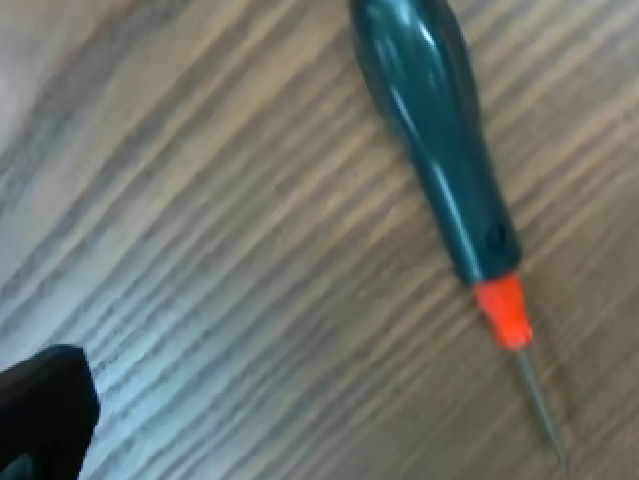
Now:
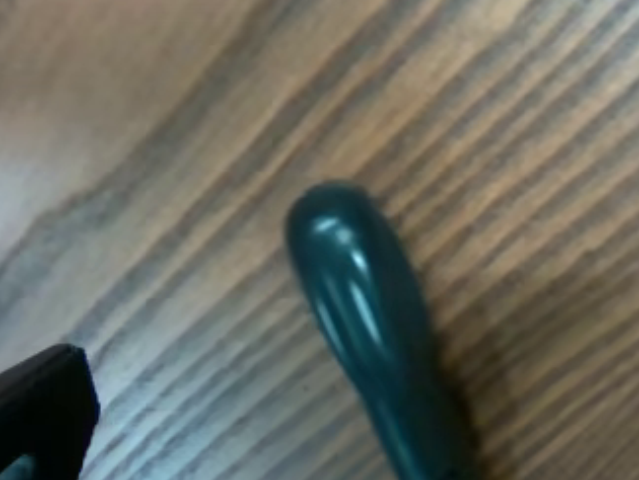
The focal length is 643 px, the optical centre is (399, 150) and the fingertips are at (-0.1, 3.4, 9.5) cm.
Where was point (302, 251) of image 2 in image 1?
[368, 21]
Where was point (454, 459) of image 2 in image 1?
[495, 215]
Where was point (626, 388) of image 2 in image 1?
out of view
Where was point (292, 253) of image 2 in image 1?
[357, 26]
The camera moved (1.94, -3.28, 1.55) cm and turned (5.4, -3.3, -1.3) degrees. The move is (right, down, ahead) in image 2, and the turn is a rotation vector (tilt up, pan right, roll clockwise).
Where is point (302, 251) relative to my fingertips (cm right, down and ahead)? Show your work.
Same point in image 1: (368, 21)
Lens distortion: small
Corrected for the turn = (368, 21) rotated by (-5.4, 3.3, 1.3) degrees = (407, 83)
Parallax in y = 83 - 251 = -168 px
Pixels from centre = 83 - 150 = -67 px
Depth = (focal length * move down - pixels from centre * move ahead) / parallax = (643 * (-3.28) - (-67) * 1.55) / (-168) = (-2109.04 - (-103.85)) / (-168) = -2005.19 / (-168) = 11.9 cm
Right of the camera = (x - centre x) * depth / focal length = (302 - 399) * 11.9 / 643 = -1.8 cm
Down from the camera = (y - centre y) * depth / focal length = (251 - 150) * 11.9 / 643 = 1.9 cm
Offset = (right, down, depth) - fingertips = (-1.8, 1.9, 11.9) - (-0.1, 3.4, 9.5) = (-1.7, -1.5, 2.4) cm
Between the fingers? no
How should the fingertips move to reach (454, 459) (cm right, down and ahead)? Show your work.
Same point in image 1: (495, 215)
Lens distortion: small
Corrected for the turn = (495, 215) rotated by (-5.4, 3.3, 1.3) degrees = (533, 281)
Parallax in y = 281 - 459 = -178 px
Pixels from centre = 281 - 150 = 131 px
Depth = (focal length * move down - pixels from centre * move ahead) / parallax = (643 * (-3.28) - 131 * 1.55) / (-178) = (-2109.04 - 203.05) / (-178) = -2312.09 / (-178) = 13.0 cm
Right of the camera = (x - centre x) * depth / focal length = (454 - 399) * 13.0 / 643 = 1.1 cm
Down from the camera = (y - centre y) * depth / focal length = (459 - 150) * 13.0 / 643 = 6.2 cm
Offset = (right, down, depth) - fingertips = (1.1, 6.2, 13.0) - (-0.1, 3.4, 9.5) = (1.2, 2.8, 3.5) cm
Between the fingers? no
